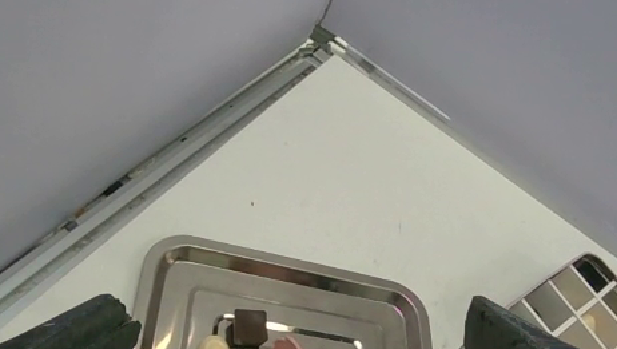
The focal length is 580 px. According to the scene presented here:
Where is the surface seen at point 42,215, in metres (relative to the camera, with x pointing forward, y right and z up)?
(0.475, -0.220, -0.035)

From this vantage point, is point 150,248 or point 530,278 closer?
point 150,248

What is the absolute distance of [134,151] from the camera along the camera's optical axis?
21.86 inches

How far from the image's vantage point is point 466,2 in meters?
0.691

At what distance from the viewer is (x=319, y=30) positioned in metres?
0.812

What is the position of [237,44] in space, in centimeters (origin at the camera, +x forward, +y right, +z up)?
(60.9, -7.3, 13.0)

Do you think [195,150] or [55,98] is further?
[195,150]

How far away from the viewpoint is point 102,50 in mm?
407

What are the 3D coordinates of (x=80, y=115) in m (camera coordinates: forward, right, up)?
(0.434, -0.168, 0.043)

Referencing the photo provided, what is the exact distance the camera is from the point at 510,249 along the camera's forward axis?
0.646 meters

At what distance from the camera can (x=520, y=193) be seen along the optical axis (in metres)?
0.721

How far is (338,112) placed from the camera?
0.695 meters

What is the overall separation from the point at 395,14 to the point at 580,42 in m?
0.220

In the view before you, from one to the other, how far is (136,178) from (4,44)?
250 mm

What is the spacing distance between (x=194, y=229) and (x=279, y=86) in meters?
0.250

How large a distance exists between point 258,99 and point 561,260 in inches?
15.72

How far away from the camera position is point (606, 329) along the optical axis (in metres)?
0.543

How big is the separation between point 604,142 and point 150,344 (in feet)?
1.841

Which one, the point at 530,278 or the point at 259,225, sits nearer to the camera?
the point at 259,225

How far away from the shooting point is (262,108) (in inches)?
25.95

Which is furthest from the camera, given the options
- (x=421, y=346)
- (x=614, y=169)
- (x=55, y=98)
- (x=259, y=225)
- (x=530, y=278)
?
(x=614, y=169)

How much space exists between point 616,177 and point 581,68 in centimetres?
14.3

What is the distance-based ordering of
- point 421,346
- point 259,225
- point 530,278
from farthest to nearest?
1. point 530,278
2. point 259,225
3. point 421,346
